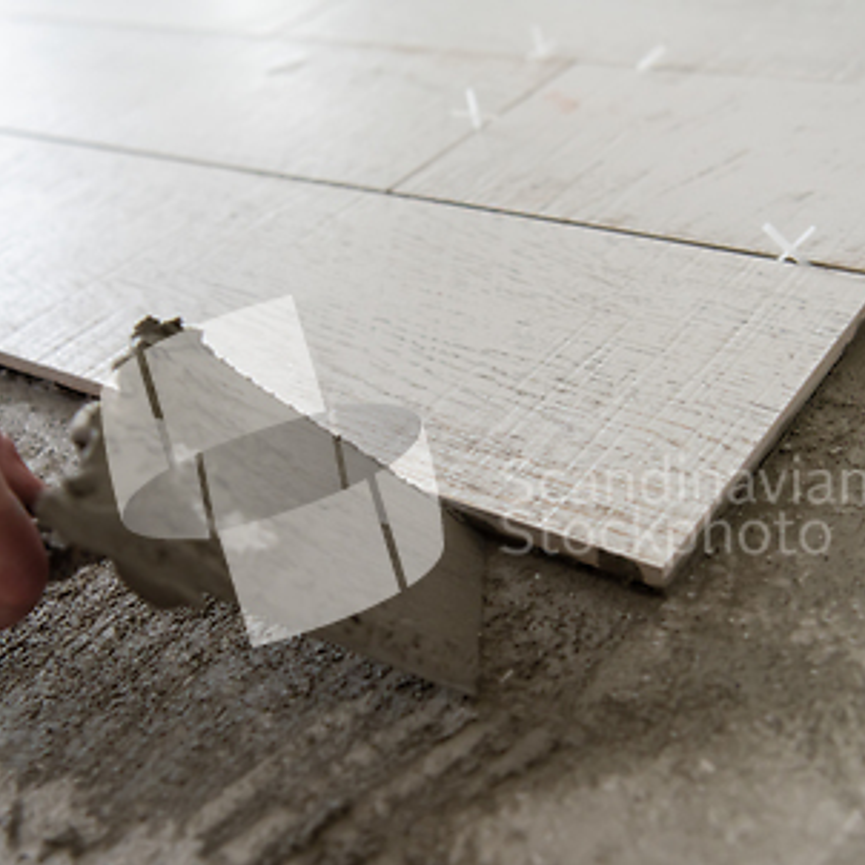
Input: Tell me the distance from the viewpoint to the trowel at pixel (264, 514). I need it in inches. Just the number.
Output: 20.8
